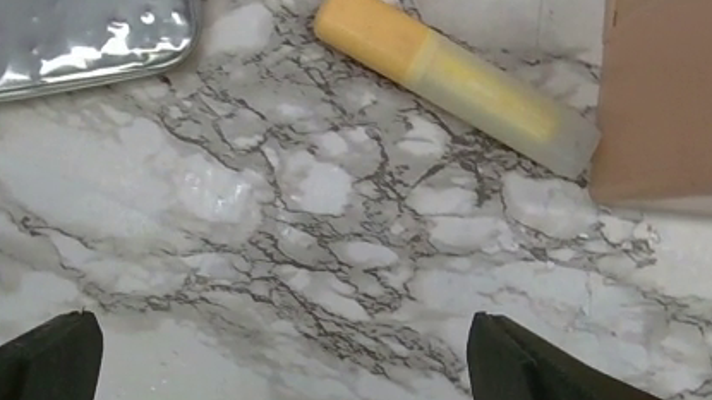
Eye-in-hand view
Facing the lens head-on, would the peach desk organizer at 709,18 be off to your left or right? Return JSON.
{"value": "left"}

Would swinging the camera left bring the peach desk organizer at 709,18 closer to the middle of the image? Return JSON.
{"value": "no"}

